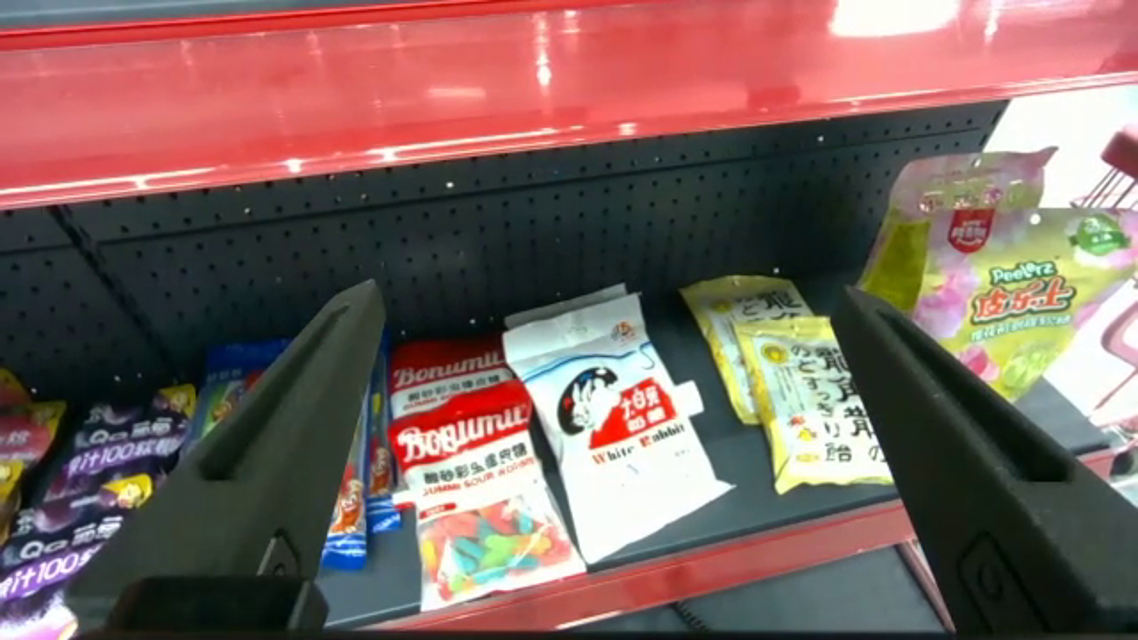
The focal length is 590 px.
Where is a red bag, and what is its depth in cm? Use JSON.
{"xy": [463, 427], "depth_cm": 49.9}
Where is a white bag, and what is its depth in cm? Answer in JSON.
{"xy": [614, 418], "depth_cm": 51.7}
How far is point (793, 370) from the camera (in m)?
0.571
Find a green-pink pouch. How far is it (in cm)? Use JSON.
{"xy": [1014, 265], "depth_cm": 48.2}
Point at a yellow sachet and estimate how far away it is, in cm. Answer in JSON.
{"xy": [809, 400], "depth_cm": 54.7}
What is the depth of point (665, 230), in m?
0.625
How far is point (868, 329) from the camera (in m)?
0.119
